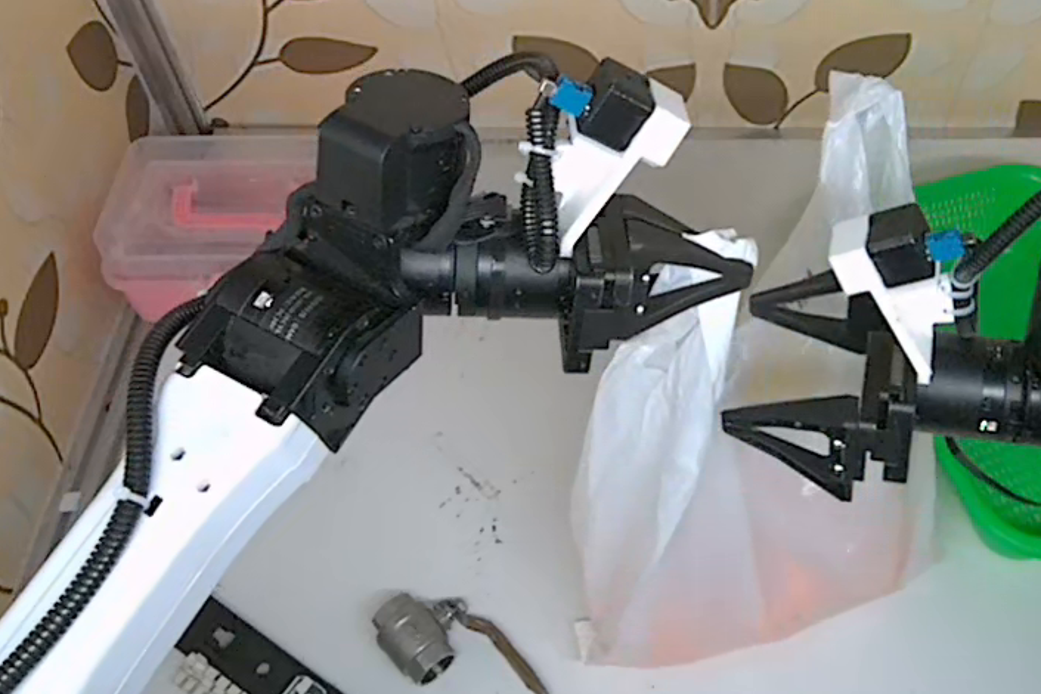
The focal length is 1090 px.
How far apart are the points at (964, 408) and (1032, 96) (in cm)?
76.0
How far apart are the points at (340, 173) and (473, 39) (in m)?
0.72
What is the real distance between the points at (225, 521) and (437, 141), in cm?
18.2
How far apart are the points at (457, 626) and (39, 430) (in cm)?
43.7
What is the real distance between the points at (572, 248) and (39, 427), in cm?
69.9
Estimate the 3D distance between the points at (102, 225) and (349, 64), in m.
0.32
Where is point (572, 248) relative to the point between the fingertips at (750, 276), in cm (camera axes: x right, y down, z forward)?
-9.3, -1.5, -4.2
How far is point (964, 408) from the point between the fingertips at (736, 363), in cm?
13.0
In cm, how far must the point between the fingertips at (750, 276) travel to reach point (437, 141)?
18.7
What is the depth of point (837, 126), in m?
0.77
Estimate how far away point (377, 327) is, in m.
0.48
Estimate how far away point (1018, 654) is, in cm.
83.8
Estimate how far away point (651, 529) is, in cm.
68.0
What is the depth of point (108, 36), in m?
1.12
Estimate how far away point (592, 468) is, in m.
0.70
